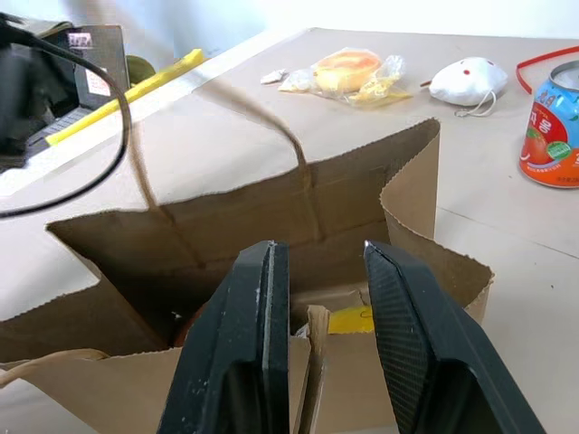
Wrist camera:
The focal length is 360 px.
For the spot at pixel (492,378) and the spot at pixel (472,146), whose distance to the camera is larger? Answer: The spot at pixel (472,146)
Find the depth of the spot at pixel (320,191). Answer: About 20.4 cm
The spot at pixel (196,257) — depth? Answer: About 23.9 cm
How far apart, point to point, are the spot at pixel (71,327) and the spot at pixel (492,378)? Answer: About 19.7 cm
